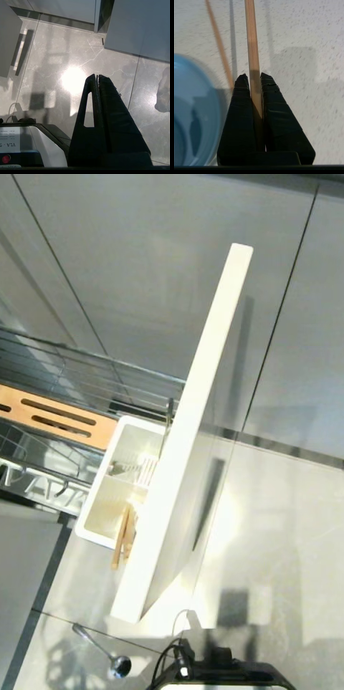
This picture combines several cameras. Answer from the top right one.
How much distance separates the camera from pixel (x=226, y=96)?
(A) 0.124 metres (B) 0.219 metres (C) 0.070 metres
(B) 0.219 metres
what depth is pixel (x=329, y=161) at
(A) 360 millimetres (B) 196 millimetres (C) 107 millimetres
(B) 196 millimetres
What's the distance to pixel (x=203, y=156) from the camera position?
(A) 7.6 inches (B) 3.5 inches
(A) 7.6 inches
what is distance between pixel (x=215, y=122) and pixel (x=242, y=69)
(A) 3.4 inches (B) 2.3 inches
(A) 3.4 inches
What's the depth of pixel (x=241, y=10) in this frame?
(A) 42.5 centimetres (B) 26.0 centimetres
(B) 26.0 centimetres
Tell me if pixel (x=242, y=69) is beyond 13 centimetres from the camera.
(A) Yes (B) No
(A) Yes
